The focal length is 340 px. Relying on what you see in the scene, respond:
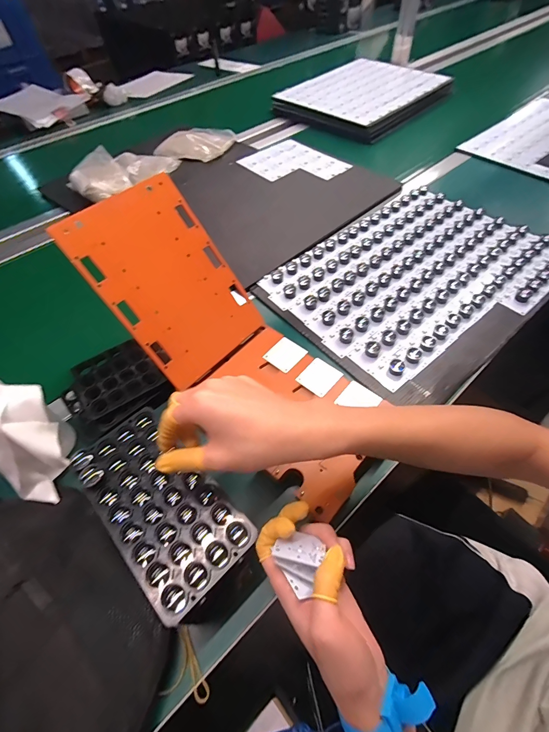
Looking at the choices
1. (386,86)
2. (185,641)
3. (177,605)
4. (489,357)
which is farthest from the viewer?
(386,86)

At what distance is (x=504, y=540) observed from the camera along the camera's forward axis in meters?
0.764

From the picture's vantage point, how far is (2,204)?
3.958 ft

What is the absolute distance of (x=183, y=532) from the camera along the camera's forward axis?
31.9 centimetres

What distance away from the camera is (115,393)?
451 mm

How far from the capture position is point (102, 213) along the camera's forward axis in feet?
1.292

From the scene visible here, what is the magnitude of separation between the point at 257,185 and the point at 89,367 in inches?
22.21

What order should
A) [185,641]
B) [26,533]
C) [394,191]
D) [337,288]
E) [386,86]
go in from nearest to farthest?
[185,641]
[26,533]
[337,288]
[394,191]
[386,86]

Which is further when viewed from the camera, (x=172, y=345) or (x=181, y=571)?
(x=172, y=345)

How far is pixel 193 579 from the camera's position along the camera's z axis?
0.296m

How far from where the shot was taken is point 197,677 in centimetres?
31.3

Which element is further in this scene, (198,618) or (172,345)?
(172,345)

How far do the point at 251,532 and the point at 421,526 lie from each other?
1.005 ft

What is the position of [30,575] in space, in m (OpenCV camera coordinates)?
(-0.247, 0.212, 0.346)

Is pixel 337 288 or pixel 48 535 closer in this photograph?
pixel 48 535

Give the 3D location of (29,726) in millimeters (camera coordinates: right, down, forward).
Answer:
(-193, 283, 269)

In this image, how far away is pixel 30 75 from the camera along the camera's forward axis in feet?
5.836

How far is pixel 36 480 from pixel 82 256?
0.267m

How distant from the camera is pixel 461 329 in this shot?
0.528 meters

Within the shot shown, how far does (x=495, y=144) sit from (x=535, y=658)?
1.066 meters

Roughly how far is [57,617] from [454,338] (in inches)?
23.30

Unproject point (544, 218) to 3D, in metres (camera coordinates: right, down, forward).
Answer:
(0.623, -0.341, 0.788)

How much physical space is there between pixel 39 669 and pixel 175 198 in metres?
0.503
